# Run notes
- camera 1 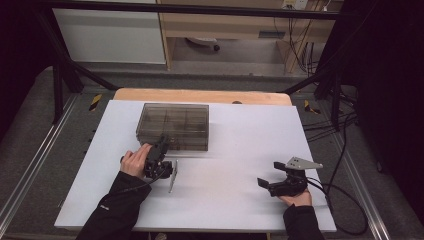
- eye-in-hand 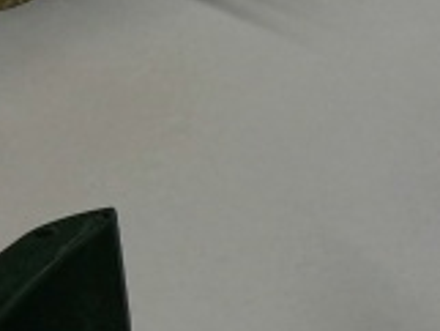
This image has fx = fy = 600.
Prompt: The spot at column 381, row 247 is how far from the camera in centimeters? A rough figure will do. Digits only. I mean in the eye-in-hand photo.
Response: 15

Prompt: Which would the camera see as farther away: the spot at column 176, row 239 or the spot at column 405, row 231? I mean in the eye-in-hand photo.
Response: spot at column 176, row 239

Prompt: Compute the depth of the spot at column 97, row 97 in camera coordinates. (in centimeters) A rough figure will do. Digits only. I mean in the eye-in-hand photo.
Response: 26

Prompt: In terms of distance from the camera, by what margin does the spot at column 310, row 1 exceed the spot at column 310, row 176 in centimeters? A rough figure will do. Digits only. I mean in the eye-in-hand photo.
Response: 7

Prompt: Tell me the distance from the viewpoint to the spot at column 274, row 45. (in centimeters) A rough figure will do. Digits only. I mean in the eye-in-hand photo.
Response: 24

